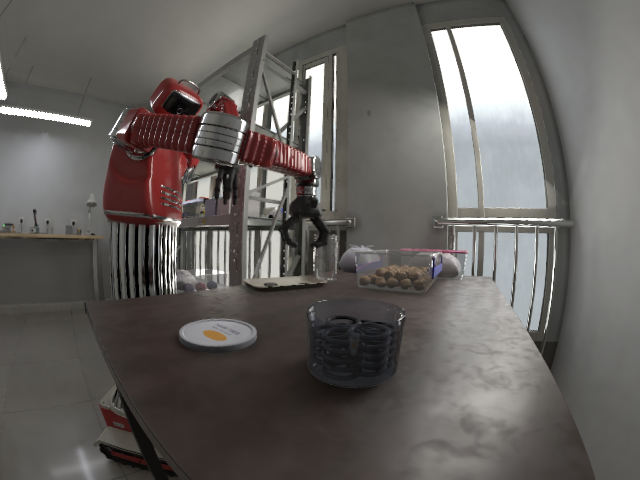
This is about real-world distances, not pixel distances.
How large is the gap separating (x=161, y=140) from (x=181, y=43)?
2.08 metres

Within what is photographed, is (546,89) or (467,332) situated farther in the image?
(546,89)

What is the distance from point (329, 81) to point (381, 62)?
0.41 metres

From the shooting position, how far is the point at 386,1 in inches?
46.51

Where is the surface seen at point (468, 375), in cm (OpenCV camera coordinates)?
(15.8, 14.4, 21.0)

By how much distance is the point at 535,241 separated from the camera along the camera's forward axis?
2.778ft

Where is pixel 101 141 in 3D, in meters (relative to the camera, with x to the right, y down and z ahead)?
(-2.680, -1.208, 2.113)

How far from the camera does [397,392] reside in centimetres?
19.8

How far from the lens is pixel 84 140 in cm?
191.3

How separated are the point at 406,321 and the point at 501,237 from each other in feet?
3.17

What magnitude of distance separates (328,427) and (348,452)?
0.03 meters

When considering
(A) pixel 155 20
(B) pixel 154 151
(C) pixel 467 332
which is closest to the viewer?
(C) pixel 467 332

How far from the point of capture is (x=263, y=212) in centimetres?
185.5

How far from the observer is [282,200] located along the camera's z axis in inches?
48.89

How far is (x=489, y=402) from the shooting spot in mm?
155

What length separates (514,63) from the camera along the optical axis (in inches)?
35.21

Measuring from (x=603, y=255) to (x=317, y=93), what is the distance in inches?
74.73

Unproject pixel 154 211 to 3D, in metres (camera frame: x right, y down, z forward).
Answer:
(-0.489, -0.084, 0.634)

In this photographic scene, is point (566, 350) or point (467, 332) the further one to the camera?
point (566, 350)

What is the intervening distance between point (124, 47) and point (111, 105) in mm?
1190

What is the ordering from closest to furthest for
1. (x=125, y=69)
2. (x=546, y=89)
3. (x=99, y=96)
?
(x=546, y=89) < (x=125, y=69) < (x=99, y=96)

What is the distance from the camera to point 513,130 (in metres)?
0.96
